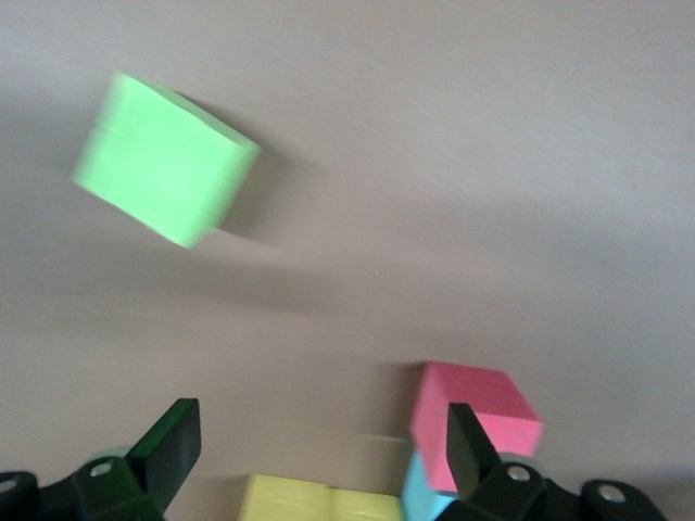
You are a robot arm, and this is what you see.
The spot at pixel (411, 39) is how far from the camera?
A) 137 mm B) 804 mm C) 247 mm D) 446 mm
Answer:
C)
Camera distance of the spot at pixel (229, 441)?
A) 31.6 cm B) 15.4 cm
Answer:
A)
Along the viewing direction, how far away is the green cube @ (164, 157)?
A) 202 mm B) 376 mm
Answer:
A)
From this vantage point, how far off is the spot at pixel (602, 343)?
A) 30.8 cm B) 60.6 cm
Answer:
A)
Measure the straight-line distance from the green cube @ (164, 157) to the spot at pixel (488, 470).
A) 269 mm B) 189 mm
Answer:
B)
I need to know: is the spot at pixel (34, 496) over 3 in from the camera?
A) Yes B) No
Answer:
A)
